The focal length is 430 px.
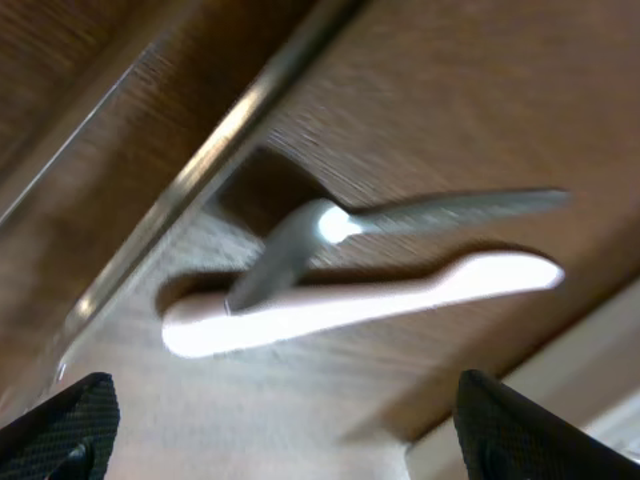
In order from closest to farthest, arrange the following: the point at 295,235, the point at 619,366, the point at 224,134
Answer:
the point at 224,134 → the point at 295,235 → the point at 619,366

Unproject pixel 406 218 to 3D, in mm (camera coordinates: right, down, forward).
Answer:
(26, -7, 135)

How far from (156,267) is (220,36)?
5.9 centimetres

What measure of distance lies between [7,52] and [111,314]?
0.226ft

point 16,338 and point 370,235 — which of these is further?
point 370,235

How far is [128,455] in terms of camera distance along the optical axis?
163 mm

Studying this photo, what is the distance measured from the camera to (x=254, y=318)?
12.8 cm

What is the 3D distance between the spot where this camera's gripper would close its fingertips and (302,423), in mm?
119

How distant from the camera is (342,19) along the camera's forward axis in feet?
0.289

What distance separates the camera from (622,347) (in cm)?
22.7

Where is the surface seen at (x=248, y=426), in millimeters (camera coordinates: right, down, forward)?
(-31, 80, 184)

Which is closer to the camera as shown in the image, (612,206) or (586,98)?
(586,98)

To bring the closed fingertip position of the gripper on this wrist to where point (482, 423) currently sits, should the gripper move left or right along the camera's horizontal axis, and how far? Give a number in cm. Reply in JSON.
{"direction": "right", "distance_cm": 3.9}

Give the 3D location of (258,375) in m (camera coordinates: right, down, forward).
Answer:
(-0.023, 0.051, 0.161)

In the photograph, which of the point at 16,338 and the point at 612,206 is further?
the point at 612,206

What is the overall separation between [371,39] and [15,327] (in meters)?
0.110

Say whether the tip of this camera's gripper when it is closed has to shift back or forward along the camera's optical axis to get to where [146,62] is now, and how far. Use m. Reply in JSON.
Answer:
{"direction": "back", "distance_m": 0.017}

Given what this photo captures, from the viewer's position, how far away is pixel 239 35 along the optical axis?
0.082m

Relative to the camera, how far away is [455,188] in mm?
136

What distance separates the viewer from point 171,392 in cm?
14.7

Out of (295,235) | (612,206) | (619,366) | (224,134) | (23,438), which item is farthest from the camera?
(619,366)

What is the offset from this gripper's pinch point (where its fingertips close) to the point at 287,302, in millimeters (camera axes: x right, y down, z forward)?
(-2, -15, 37)

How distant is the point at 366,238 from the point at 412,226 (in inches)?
0.63

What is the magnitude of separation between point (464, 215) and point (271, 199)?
0.070 meters

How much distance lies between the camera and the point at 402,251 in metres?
0.146

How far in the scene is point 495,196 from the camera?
0.147 metres

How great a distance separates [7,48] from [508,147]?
12.7 cm
